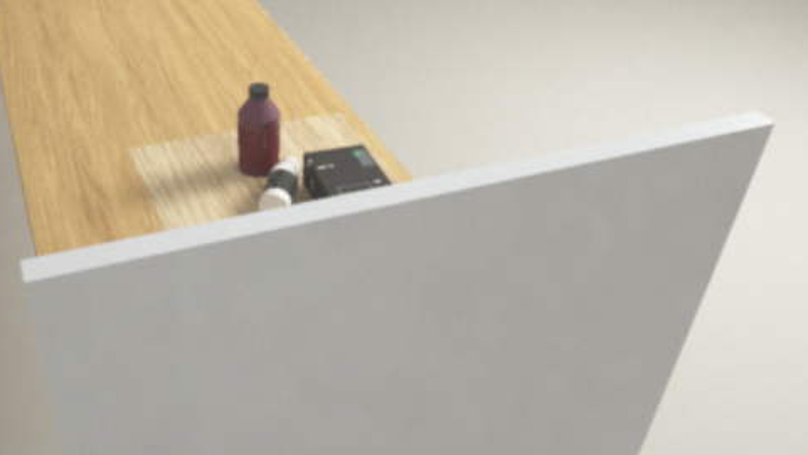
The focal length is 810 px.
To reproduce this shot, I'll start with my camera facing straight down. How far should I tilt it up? About 53 degrees
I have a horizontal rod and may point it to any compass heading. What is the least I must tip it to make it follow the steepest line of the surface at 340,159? About 0 degrees
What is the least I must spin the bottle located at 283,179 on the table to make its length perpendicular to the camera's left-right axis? About 0 degrees
